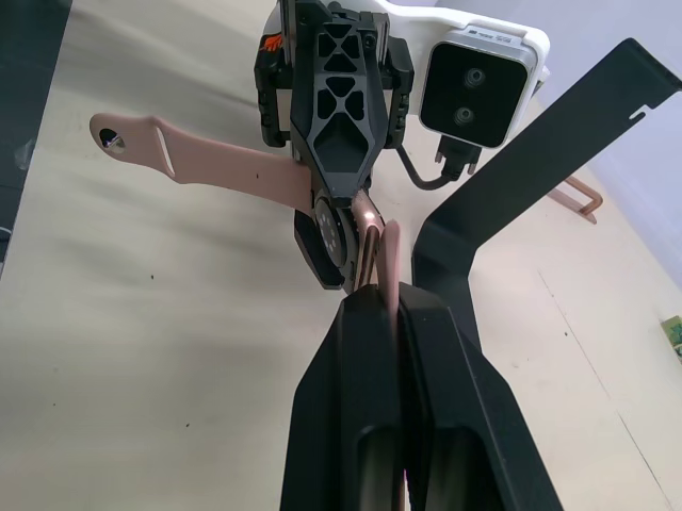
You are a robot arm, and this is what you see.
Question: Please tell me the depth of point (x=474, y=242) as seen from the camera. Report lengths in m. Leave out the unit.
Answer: 0.315

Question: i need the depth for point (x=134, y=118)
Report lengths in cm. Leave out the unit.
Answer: 13.1

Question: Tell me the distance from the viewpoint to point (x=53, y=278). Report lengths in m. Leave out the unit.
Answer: 0.158

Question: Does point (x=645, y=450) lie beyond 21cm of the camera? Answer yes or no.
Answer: yes

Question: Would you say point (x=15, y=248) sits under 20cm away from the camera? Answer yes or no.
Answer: yes

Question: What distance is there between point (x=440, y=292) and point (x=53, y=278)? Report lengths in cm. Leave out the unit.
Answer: 22.1

